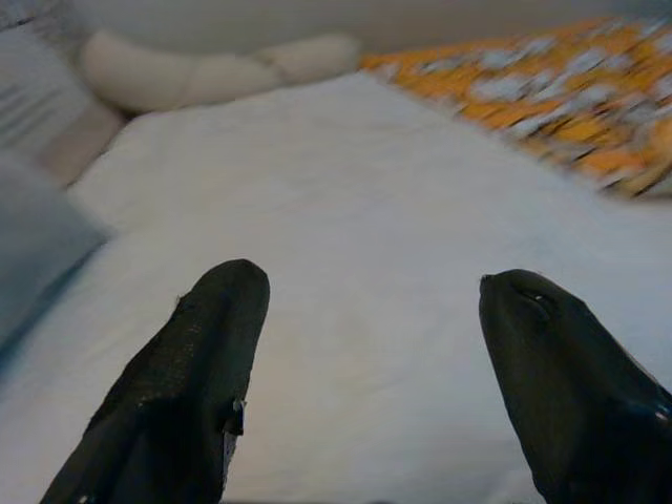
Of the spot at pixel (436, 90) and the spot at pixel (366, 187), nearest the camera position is the spot at pixel (366, 187).
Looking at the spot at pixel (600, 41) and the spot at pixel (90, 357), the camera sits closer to the spot at pixel (90, 357).
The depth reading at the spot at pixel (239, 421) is 7.9cm.
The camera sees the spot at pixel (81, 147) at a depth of 89.4cm.
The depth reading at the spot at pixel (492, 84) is 93.0cm.
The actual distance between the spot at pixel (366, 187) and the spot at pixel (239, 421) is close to 58.2cm.
